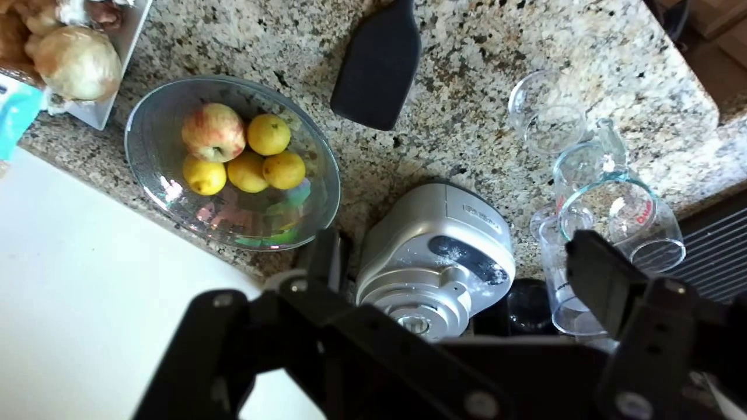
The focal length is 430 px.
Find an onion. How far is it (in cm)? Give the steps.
Pixel: (76, 59)
Edges: (77, 27), (77, 100)
Apparent span = 100 - 27 = 73 px
True span ≈ 8.7 cm
Depth = focal length * true span / apparent span = 430 * 8.7 / 73 = 51.2 cm
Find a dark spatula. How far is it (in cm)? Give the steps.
Pixel: (382, 56)
Edges: (347, 49), (415, 71)
Apparent span = sqrt((415 - 347)^2 + (71 - 49)^2) = 71 px
True span ≈ 9.1 cm
Depth = focal length * true span / apparent span = 430 * 9.1 / 71 = 55.1 cm
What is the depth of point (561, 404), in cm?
7.9
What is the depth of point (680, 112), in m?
0.572
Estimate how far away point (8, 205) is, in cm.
54.9
